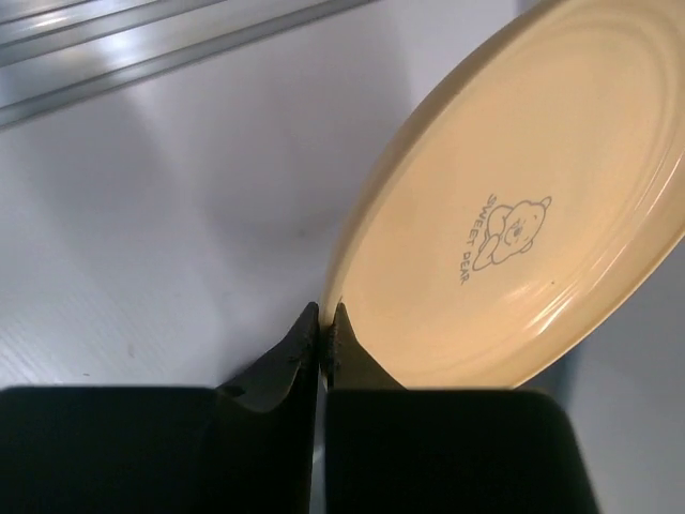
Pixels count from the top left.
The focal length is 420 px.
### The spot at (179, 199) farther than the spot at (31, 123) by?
Approx. 6.0cm.

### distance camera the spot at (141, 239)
Approx. 30.2cm.

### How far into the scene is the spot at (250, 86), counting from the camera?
Approx. 29.9cm.

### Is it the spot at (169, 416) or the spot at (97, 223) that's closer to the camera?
The spot at (169, 416).

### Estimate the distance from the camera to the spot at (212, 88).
Approx. 28.7cm.

